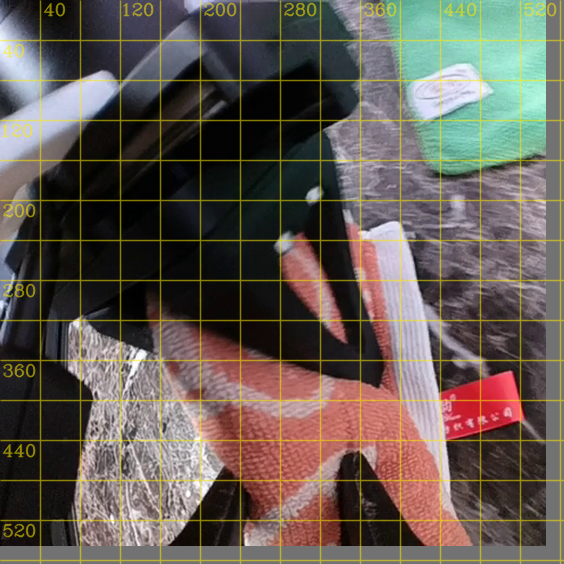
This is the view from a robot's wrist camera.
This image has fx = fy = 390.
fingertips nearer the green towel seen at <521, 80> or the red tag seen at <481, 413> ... The red tag
